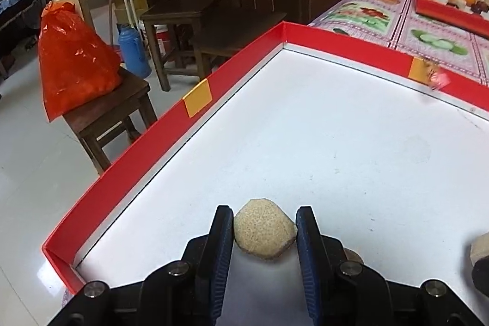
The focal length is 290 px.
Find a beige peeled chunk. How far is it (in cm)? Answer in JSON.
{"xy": [263, 231], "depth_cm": 11.4}
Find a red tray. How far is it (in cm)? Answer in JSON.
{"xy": [435, 8], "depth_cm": 36.1}
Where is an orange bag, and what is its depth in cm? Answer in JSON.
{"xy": [78, 66], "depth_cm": 64.5}
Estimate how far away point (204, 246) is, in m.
0.093
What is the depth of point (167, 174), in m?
0.167
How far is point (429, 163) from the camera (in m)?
0.168
